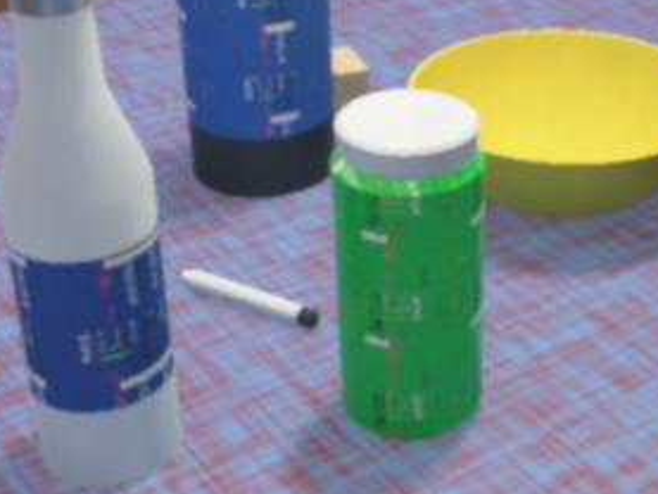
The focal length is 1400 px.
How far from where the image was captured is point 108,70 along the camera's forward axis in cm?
103.7

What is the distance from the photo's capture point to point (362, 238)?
0.61 metres

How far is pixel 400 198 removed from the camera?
58.9 cm

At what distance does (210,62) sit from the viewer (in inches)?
32.63

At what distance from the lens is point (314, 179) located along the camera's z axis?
0.87 meters

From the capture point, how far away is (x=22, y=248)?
596 millimetres

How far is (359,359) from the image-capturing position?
643mm
